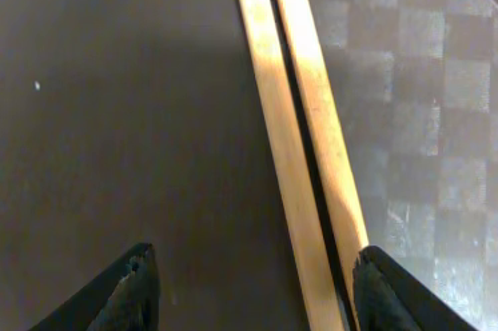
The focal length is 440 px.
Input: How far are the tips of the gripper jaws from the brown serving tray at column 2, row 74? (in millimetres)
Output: 81 mm.
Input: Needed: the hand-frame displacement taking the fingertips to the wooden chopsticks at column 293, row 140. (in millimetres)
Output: Right by 10 mm, up by 19 mm and forward by 23 mm.
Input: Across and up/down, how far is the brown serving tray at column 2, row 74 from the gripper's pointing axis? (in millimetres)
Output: Left by 66 mm and up by 32 mm.
